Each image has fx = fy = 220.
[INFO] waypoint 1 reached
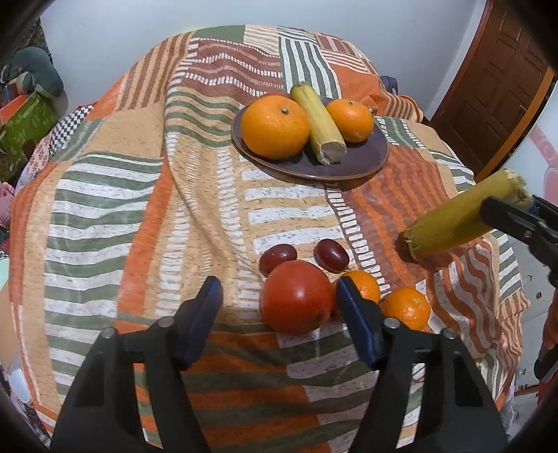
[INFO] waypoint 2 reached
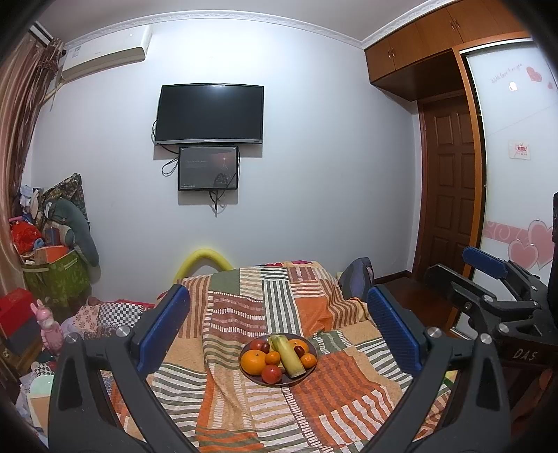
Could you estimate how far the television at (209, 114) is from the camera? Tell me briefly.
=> Looks like 122.4 cm.
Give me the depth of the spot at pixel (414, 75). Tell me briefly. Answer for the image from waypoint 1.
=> I'd say 122.2 cm.
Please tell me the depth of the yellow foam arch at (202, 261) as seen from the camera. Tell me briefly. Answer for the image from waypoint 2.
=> Close to 143.0 cm.
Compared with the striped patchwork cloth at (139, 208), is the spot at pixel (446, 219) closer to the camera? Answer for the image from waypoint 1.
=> yes
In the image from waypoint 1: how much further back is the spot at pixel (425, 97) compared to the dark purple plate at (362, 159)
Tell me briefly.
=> The spot at pixel (425, 97) sits 123.4 cm further back.
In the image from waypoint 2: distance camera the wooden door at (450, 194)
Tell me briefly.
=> Depth: 160.9 cm.
